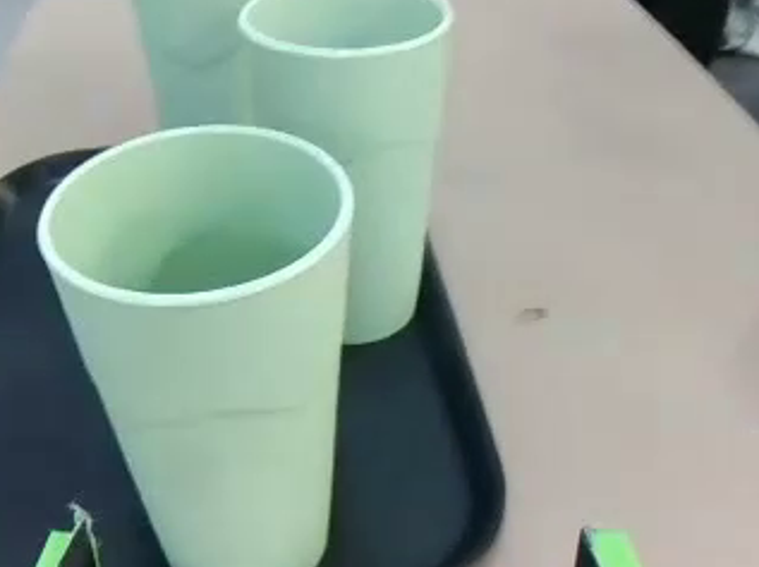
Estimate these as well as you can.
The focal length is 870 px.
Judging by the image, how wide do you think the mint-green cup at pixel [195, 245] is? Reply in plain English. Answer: For the mint-green cup at pixel [195, 245], the width is 7 cm.
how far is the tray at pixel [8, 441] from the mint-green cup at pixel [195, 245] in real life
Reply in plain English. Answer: The mint-green cup at pixel [195, 245] and the tray at pixel [8, 441] sit about 16 cm from each other.
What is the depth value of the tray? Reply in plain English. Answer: From the viewpoint of this photo, the tray is 38 cm away.
